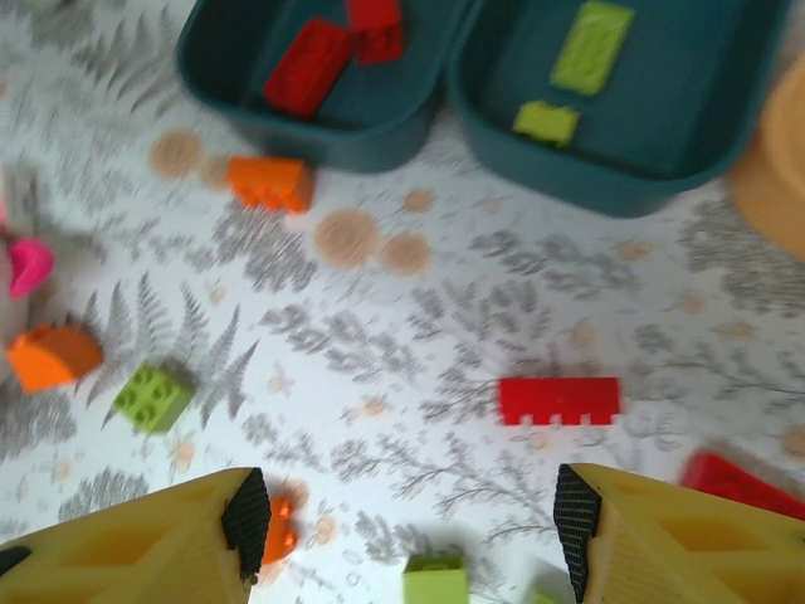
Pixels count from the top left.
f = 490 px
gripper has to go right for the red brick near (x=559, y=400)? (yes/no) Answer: Yes
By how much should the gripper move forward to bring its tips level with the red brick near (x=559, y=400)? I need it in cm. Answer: 14.0
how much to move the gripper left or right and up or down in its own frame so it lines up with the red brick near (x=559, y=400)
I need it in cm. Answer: 8.0 right / 8.3 down
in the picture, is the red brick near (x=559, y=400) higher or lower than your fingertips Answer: Higher
